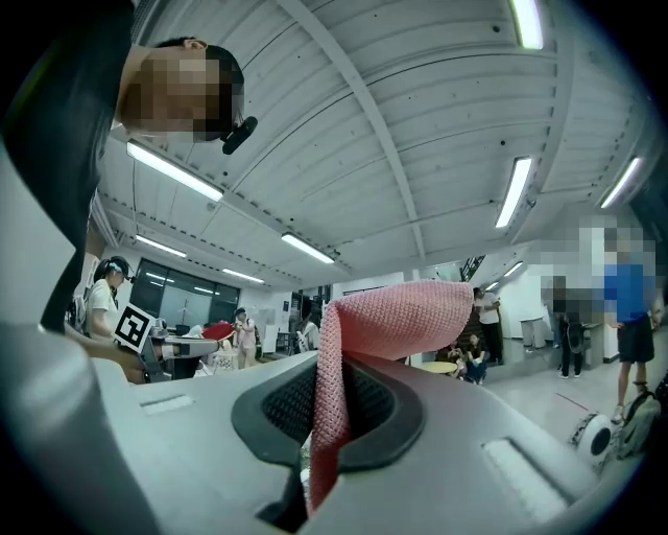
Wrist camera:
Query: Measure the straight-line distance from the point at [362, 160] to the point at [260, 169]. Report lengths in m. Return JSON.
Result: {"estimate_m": 1.15}
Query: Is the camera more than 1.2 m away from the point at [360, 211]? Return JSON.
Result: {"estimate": true}
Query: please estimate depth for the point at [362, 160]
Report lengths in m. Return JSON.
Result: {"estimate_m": 1.47}
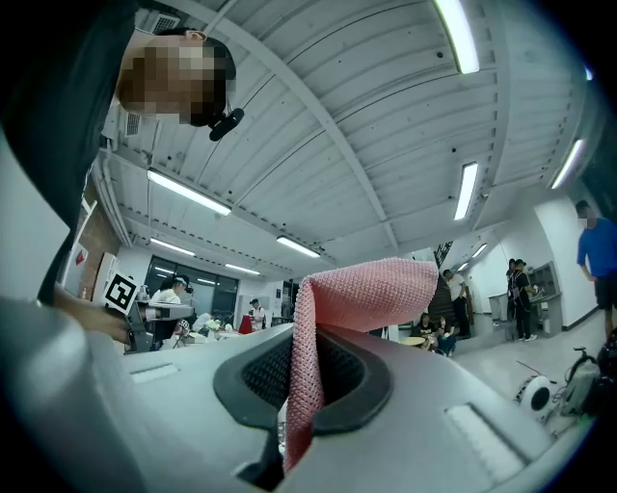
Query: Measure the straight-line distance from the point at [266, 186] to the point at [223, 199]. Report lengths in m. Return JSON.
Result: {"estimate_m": 0.81}
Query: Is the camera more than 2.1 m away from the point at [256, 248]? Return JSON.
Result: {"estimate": true}
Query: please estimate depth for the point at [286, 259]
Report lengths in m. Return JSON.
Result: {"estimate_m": 4.55}
